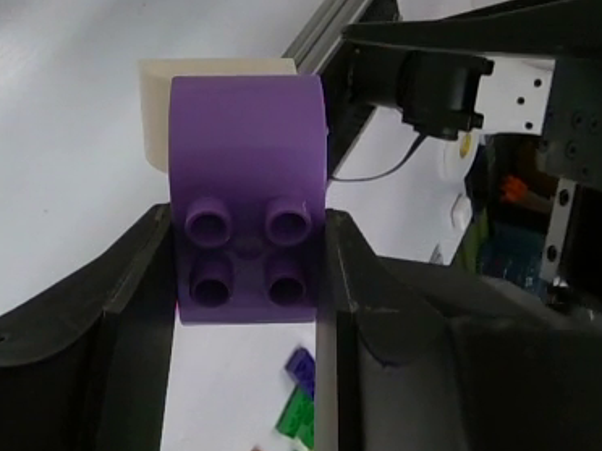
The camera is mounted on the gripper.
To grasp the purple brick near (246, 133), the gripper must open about 3.1 centimetres.
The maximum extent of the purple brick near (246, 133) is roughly 5.3 centimetres.
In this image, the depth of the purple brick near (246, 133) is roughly 12.6 centimetres.
